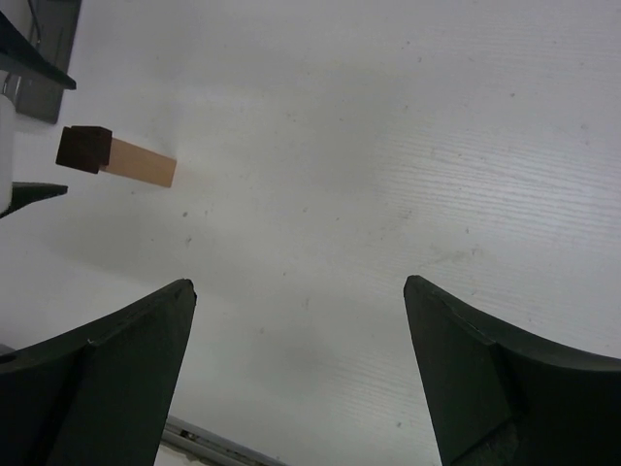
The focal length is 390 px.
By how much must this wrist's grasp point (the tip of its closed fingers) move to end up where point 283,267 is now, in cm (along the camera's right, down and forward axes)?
(-2.2, 1.1, 21.6)

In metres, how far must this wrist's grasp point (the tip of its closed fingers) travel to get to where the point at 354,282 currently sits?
0.204

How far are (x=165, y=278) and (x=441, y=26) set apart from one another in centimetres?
35.6

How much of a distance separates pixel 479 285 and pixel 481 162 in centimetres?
10.4

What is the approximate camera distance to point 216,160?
0.387 metres

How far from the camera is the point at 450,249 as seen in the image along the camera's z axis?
32.6 cm

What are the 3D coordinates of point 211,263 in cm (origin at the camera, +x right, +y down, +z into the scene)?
(-10.2, 2.8, 38.6)

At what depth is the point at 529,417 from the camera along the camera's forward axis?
0.208 ft

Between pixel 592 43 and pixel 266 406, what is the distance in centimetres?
42.0

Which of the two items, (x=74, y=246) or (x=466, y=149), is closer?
(x=466, y=149)

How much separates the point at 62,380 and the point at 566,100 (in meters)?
0.370

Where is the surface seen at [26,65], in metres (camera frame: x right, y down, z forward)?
(-0.155, -0.092, 0.206)

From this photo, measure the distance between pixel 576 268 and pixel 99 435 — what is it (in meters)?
0.337

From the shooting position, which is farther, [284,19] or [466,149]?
[284,19]

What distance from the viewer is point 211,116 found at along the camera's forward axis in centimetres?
39.0

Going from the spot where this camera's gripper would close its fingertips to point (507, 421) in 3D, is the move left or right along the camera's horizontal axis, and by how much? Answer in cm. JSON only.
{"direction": "right", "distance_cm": 4.1}

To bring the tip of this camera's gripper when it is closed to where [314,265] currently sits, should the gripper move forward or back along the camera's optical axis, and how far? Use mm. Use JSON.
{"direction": "forward", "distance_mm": 208}

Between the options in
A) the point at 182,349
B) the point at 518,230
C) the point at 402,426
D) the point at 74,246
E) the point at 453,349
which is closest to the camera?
the point at 453,349

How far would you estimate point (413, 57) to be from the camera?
1.110ft

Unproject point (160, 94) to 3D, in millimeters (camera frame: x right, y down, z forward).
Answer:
(-162, -151, 407)

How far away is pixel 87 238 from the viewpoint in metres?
0.427

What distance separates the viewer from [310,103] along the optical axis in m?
0.362

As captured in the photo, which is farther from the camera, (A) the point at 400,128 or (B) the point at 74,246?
(B) the point at 74,246

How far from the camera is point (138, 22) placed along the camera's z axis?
41.7 centimetres

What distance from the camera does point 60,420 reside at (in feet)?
0.234

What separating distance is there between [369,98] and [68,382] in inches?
12.97

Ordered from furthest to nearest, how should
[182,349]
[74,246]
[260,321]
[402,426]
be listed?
1. [74,246]
2. [260,321]
3. [402,426]
4. [182,349]
